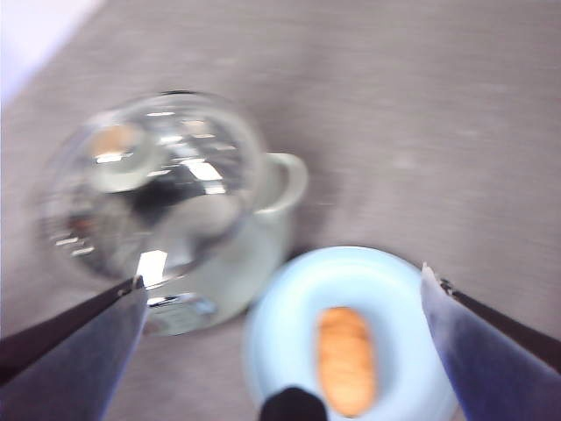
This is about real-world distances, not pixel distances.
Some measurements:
how far away is the spot at pixel (546, 283) from the spot at pixel (43, 288)
Answer in a sentence.
Answer:
A straight line from the spot at pixel (43, 288) to the spot at pixel (546, 283) would be 0.588m long.
Say the depth of the potato located at (345, 358). Answer in a sentence.
Answer:
The distance from the camera to the potato located at (345, 358) is 0.081m.
Distance of the spot at pixel (546, 283) from the lens? Answer in a sentence.
Answer:
The spot at pixel (546, 283) sits 0.388m from the camera.
Depth-wise, how much farther is the spot at pixel (221, 33) than the spot at pixel (92, 344)? Answer in a sentence.
Answer:
The additional distance from the camera to the spot at pixel (221, 33), beyond the spot at pixel (92, 344), is 0.654m.
distance from camera to the spot at pixel (80, 53)? Answer in a sentence.
Answer:
The camera depth at the spot at pixel (80, 53) is 0.802m.
how far away is the spot at pixel (337, 203) from the camera in this shot
Answer in a sentence.
Answer:
From the look of it, the spot at pixel (337, 203) is 0.490m from the camera.
Taking the spot at pixel (217, 325) as the reference, how far behind it is the spot at pixel (43, 288) in depth? Answer in a sentence.
Answer:
In this image, the spot at pixel (43, 288) is behind the spot at pixel (217, 325) by roughly 0.119m.
In the actual world, the potato located at (345, 358) is how far from the spot at pixel (217, 325)? Answer in a sentence.
Answer:
Going straight from the potato located at (345, 358) to the spot at pixel (217, 325) covers 0.341m.
